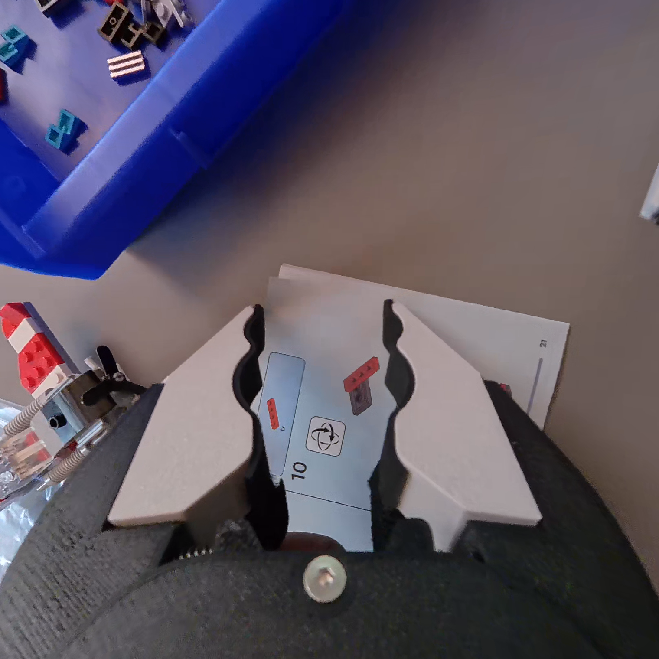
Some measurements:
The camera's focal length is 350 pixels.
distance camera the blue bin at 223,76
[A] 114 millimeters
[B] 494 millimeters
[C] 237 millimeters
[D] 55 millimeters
A
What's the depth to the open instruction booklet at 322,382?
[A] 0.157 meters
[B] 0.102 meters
A
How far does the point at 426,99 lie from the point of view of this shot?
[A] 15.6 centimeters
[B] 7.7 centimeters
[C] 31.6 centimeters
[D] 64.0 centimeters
A
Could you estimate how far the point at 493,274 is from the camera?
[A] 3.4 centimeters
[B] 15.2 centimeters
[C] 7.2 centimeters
B
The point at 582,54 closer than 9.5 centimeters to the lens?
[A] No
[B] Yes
A
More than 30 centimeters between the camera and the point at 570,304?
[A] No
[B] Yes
A
